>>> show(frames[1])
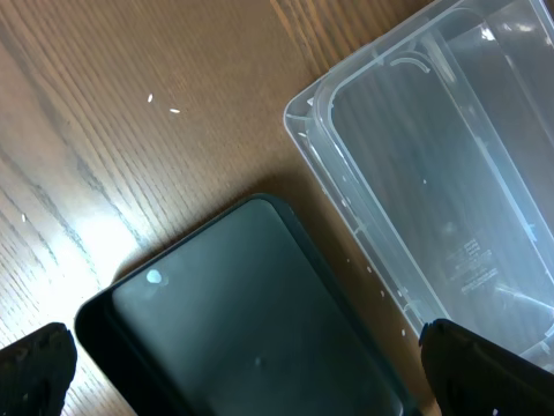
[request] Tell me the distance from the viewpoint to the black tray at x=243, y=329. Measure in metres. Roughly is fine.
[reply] 0.33 m
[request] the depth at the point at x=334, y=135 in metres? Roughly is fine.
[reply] 0.31 m
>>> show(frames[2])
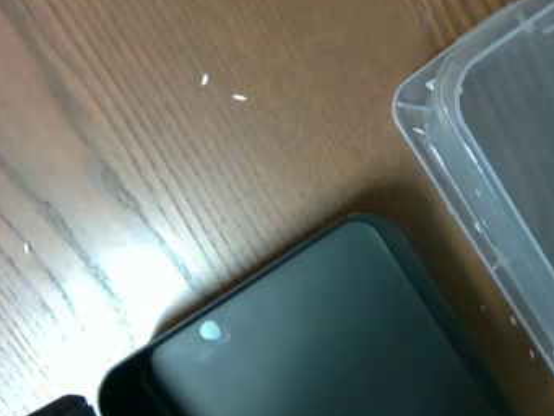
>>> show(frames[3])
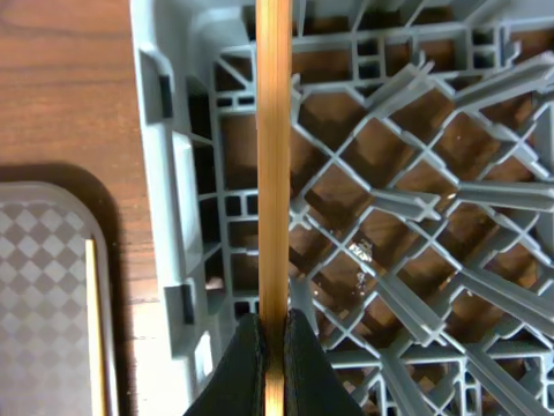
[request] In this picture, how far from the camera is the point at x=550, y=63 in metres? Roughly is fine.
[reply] 0.15 m
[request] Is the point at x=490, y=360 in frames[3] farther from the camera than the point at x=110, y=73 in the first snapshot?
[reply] nope
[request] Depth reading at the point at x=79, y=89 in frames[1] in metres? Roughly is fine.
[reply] 0.28 m
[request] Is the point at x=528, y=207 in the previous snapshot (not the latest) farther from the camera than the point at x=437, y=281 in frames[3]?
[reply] yep
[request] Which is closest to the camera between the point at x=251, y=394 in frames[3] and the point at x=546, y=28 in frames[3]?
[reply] the point at x=251, y=394 in frames[3]
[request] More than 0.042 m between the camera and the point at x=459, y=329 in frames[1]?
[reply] yep
